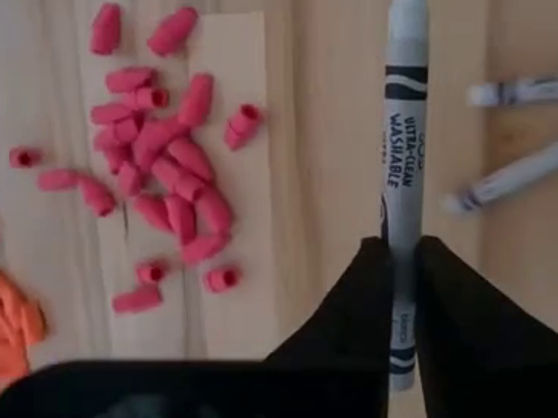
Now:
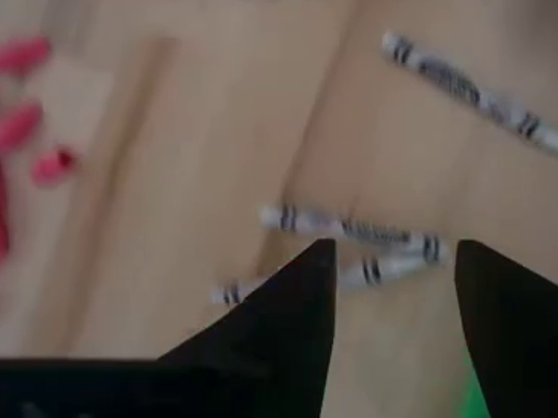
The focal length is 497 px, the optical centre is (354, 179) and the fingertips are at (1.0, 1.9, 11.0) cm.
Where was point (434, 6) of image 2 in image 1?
out of view
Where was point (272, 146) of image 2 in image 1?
[457, 17]
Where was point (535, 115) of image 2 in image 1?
out of view
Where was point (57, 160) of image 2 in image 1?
[243, 118]
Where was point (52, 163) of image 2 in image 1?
[240, 123]
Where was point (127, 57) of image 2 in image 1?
out of view
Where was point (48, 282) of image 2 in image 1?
[278, 237]
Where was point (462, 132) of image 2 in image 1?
out of view
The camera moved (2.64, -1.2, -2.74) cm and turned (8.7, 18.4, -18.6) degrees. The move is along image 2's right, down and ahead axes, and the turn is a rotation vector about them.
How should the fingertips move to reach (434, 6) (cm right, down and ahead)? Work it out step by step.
Same point in image 1: out of view, so can't triangulate
Depth by eye: about 21.5 cm
Right of the camera = (x - centre x) * depth / focal length = (434 - 354) * 21.5 / 497 = 3.5 cm
Down from the camera = (y - centre y) * depth / focal length = (6 - 179) * 21.5 / 497 = -7.5 cm
From the fingertips = (right, down, depth) - fingertips = (3.5, -7.5, 21.5) - (1.0, 1.9, 11.0) = (2.5, -9.4, 10.5) cm
Between the fingers? no
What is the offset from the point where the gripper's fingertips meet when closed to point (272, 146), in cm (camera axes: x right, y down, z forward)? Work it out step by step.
Same point in image 1: (457, 17)
Lens distortion: small
Without the rotation = (457, 17) rotated by (-8.7, -18.4, 18.6) degrees = (329, 113)
Disparity in x = 329 - 272 = 57 px
Pixels from centre = 329 - 354 = -25 px
Depth = (focal length * move right - pixels from centre * move ahead) / disparity = (497 * 2.64 - (-25) * (-2.74)) / 57 = (1312.08 - 68.5) / 57 = 1243.58 / 57 = 21.8 cm
Right of the camera = (x - centre x) * depth / focal length = (272 - 354) * 21.8 / 497 = -3.6 cm
Down from the camera = (y - centre y) * depth / focal length = (146 - 179) * 21.8 / 497 = -1.4 cm
From the fingertips = (right, down, depth) - fingertips = (-3.6, -1.4, 21.8) - (1.0, 1.9, 11.0) = (-4.6, -3.3, 10.8) cm
Between the fingers? no
